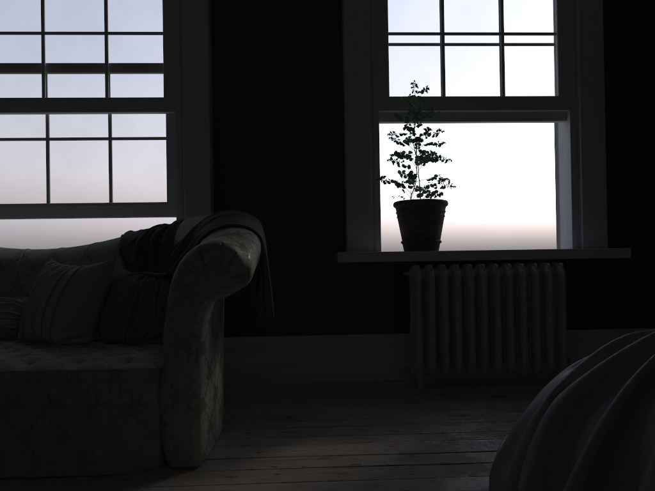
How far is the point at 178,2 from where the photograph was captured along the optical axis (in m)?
3.92

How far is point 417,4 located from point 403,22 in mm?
164

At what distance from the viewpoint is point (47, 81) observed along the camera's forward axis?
3897 mm

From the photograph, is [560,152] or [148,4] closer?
[148,4]

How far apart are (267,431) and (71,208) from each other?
218 cm

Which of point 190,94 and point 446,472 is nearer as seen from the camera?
point 446,472

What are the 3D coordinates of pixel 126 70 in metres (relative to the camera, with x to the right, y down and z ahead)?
(-1.39, -1.29, 3.92)

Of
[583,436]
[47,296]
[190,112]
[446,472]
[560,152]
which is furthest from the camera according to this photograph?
[560,152]

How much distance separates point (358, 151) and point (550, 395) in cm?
264

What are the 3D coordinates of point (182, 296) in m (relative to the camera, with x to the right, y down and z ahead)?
(-0.60, 0.16, 2.35)

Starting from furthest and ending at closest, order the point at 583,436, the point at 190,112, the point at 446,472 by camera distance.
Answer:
the point at 190,112 > the point at 446,472 > the point at 583,436

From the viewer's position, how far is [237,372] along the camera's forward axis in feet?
13.0

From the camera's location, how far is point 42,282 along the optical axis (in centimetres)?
303

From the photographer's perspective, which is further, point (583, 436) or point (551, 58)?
point (551, 58)

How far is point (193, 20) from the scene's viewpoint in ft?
12.8

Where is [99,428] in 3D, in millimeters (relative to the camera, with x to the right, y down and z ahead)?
(-932, 700, 2317)

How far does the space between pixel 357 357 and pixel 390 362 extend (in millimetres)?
240

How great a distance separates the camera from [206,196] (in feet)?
12.7

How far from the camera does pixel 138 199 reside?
156 inches

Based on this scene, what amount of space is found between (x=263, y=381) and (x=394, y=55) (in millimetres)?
2474

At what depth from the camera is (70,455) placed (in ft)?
7.51

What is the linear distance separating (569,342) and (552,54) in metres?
2.07

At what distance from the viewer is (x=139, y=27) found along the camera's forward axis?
393 centimetres
